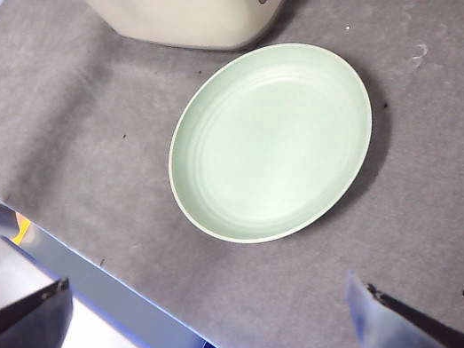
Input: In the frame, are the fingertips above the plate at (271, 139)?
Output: No.
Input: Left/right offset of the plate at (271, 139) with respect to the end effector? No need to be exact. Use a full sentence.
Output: The sideways correction needed to align the end effector with the plate at (271, 139) is 6 cm right.
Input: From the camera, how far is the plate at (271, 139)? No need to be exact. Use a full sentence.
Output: From where the picture was taken, the plate at (271, 139) is about 39 cm away.
